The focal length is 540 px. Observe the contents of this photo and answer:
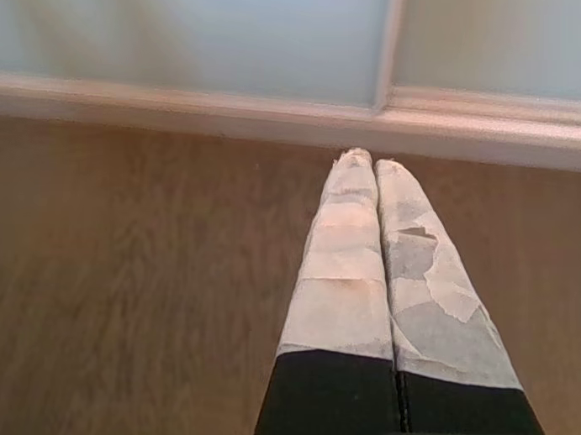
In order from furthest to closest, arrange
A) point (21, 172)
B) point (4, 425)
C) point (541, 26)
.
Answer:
point (21, 172) > point (4, 425) > point (541, 26)

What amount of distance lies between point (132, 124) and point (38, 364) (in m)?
0.375

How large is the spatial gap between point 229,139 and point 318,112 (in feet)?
0.512

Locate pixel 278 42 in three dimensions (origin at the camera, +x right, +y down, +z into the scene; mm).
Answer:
(-14, -216, 661)

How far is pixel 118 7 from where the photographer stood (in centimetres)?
64.7

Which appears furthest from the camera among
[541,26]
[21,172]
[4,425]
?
[21,172]

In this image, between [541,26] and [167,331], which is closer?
[541,26]

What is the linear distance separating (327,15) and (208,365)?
18.22 inches

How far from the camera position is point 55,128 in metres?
0.874

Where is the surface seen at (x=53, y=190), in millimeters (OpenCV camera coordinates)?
(-355, -41, 828)

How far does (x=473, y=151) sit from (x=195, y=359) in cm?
49.9

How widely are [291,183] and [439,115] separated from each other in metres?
0.238

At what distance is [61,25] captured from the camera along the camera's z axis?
69.1 centimetres

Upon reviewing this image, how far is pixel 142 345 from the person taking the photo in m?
0.730

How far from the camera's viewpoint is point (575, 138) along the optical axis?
2.404ft

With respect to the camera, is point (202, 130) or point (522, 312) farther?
point (202, 130)

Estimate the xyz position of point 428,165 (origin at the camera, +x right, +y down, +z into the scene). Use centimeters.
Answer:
(21.2, -8.1, 81.6)

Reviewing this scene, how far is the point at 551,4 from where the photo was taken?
54.5cm

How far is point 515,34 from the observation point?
59.1cm

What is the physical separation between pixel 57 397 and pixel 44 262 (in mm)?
190

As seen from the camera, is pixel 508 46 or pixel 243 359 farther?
pixel 243 359

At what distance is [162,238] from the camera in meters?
0.791

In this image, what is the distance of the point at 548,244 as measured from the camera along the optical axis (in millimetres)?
763
